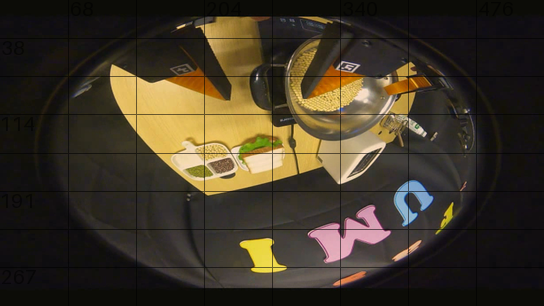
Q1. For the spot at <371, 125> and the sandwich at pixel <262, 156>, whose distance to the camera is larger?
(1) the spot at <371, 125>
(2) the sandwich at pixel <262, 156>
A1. 2

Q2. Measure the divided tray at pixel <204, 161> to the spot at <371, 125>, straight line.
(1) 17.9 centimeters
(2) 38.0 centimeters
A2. 2

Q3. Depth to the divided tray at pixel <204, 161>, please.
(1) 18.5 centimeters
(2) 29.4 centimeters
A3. 2

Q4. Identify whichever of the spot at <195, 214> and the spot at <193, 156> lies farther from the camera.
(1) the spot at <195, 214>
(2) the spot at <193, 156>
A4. 1

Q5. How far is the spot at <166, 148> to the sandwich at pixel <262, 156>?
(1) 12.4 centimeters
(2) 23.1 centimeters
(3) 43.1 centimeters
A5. 2

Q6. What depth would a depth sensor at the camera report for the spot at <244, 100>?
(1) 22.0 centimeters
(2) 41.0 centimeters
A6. 1

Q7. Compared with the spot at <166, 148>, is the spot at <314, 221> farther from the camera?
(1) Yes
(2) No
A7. 1

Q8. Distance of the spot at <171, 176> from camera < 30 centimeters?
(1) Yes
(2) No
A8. 2

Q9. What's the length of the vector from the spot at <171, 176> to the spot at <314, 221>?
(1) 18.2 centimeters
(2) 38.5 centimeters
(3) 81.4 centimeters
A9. 3

